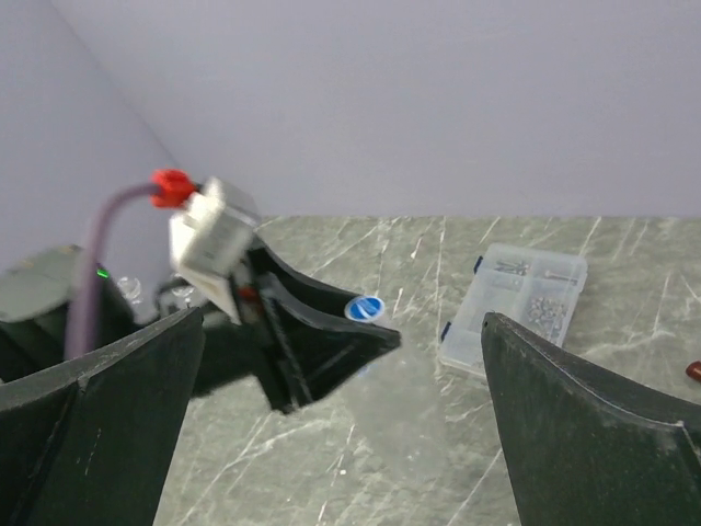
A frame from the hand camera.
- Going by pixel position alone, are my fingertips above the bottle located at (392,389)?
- Yep.
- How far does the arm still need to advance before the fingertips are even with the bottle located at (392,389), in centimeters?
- Along where the gripper points, the separation between its tips and the bottle located at (392,389) is 8.5 cm.
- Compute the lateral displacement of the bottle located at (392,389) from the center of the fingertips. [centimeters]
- The left/right displacement of the bottle located at (392,389) relative to the tool tip is 3.3 cm right.
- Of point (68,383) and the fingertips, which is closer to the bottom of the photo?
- Point (68,383) is nearer the bottom of the photo than the fingertips.
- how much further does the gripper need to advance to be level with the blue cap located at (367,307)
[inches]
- In the gripper's forward direction, the gap from the tips to the blue cap located at (367,307) measures 4.6 in.
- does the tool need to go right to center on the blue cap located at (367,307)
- yep
